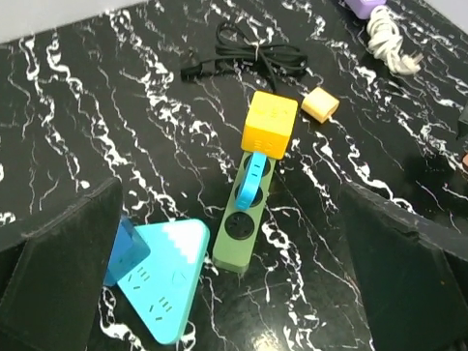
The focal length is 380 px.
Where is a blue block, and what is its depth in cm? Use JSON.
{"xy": [251, 178], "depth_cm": 43.3}
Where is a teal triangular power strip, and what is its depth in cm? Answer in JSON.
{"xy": [160, 286], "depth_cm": 41.2}
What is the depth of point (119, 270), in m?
0.40
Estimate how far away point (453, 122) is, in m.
0.61
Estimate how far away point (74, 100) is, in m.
0.59
